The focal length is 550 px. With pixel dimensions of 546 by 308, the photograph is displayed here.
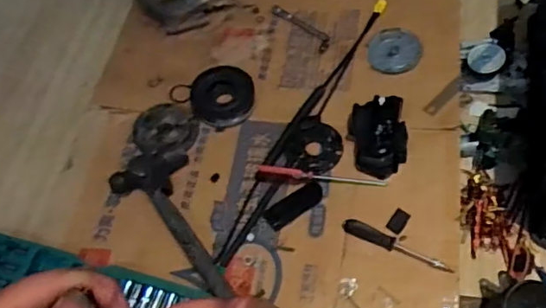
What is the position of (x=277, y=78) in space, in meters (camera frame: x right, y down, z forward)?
(0.014, -0.139, 1.045)

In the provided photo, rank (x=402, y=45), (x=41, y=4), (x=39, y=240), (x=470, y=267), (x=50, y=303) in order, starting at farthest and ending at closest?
(x=41, y=4)
(x=402, y=45)
(x=39, y=240)
(x=470, y=267)
(x=50, y=303)

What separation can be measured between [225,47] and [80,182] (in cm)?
36.6

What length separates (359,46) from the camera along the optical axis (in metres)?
1.045

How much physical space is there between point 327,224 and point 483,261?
0.245 meters

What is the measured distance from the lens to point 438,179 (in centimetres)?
84.6

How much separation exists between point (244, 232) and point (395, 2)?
22.12 inches

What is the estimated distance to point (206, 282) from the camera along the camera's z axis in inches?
31.92

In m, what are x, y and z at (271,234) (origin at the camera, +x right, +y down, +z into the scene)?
(0.001, 0.124, 0.852)

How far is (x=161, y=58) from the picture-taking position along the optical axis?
3.634 feet

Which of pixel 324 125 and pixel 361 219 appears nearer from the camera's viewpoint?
pixel 361 219

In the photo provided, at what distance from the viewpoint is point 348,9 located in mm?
1063

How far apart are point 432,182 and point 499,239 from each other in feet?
0.446

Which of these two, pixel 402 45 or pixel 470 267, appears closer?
pixel 470 267

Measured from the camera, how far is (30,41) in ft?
3.855

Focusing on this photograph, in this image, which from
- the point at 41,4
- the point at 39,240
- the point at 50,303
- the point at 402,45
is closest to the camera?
the point at 50,303

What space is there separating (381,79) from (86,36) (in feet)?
1.935

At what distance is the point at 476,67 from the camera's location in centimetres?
94.2

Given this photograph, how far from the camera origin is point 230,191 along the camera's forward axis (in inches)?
36.31

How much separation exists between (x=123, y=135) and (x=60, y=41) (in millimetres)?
269

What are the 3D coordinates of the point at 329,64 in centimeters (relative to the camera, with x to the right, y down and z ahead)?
(10.9, -16.5, 103.3)

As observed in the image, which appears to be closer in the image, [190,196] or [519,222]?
[519,222]

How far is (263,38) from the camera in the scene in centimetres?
110.4
